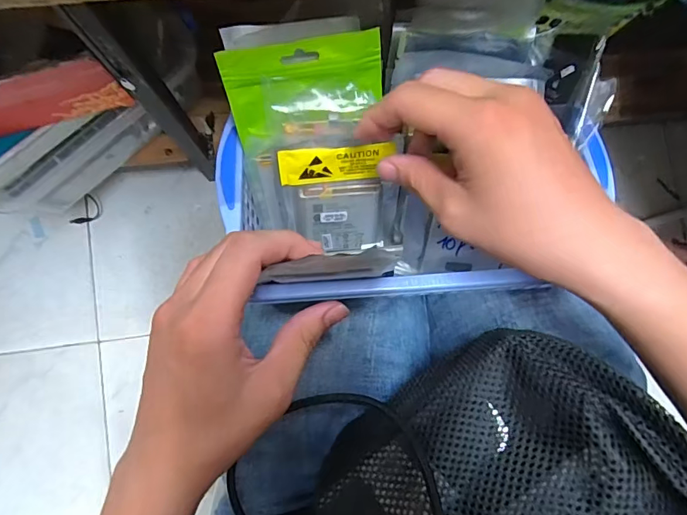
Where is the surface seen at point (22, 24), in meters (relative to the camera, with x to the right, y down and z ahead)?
(-0.338, -0.245, 0.480)

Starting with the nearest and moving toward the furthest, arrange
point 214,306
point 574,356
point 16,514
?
point 214,306 < point 574,356 < point 16,514

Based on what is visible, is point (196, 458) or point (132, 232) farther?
point (132, 232)

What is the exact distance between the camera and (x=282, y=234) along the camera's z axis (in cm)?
22.9

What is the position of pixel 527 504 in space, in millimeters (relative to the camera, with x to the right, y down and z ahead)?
(94, 126, 232)

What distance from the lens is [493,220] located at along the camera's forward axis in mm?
221

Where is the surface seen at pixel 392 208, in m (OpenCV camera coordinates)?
(0.037, -0.036, 0.340)

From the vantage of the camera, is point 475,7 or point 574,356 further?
point 475,7

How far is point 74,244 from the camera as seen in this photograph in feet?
2.92

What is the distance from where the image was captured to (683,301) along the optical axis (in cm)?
21.6

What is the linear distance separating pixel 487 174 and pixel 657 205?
3.339ft

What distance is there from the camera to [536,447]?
242 mm

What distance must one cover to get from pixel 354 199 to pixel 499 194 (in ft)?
0.44

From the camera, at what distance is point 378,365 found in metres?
0.34

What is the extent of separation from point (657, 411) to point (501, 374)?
75 mm

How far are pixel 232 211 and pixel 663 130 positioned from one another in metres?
1.03

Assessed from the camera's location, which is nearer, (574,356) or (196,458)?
(196,458)

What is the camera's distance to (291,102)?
0.30 metres

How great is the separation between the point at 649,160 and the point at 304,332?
104.4 cm

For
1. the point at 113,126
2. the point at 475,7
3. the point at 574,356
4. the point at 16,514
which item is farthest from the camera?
the point at 16,514

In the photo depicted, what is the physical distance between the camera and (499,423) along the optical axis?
0.833ft

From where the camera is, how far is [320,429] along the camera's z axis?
0.32m

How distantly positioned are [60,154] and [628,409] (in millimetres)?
683
